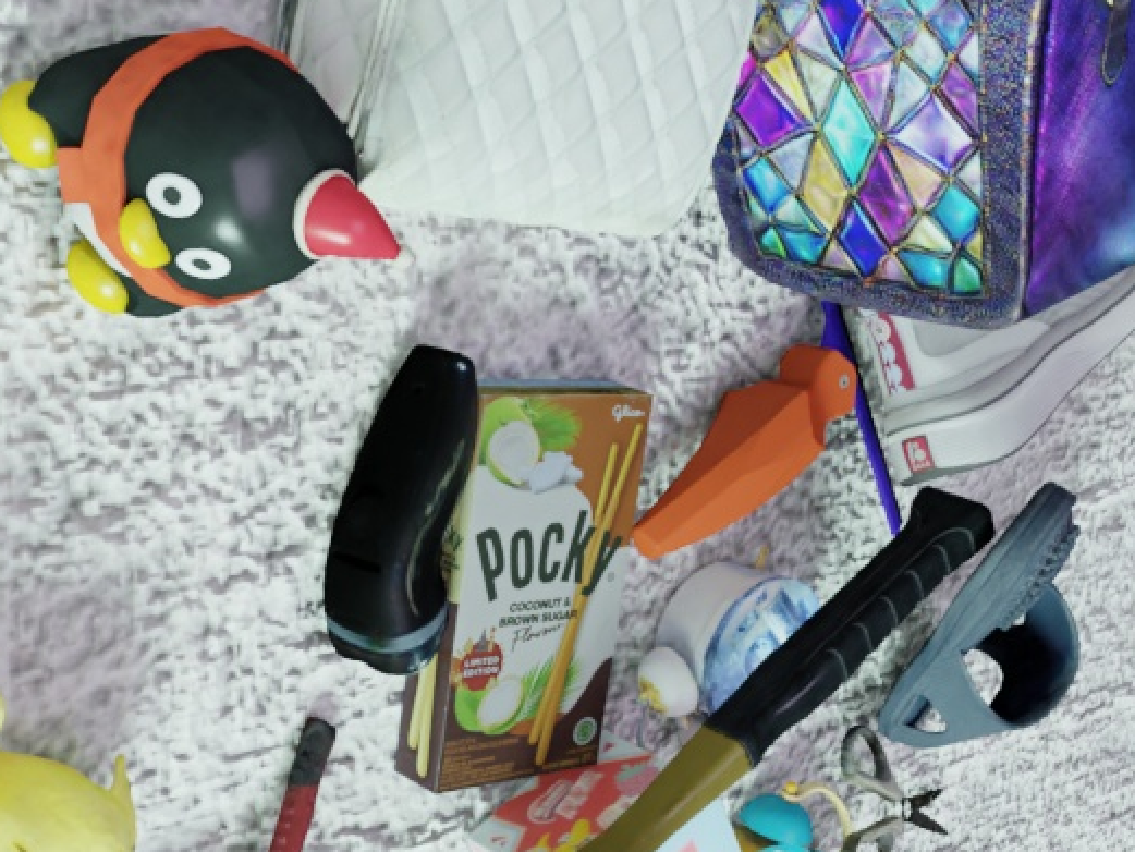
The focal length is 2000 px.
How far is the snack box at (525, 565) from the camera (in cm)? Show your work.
Endpoints: (559, 384), (488, 784)
True span ≈ 19.0 cm
Span in pixels = sqrt((559 - 488)^2 + (784 - 384)^2) = 406 px
Distance from the camera = focal length * true span / span in pixels = 2000 * 19.0 / 406 = 93.6 cm
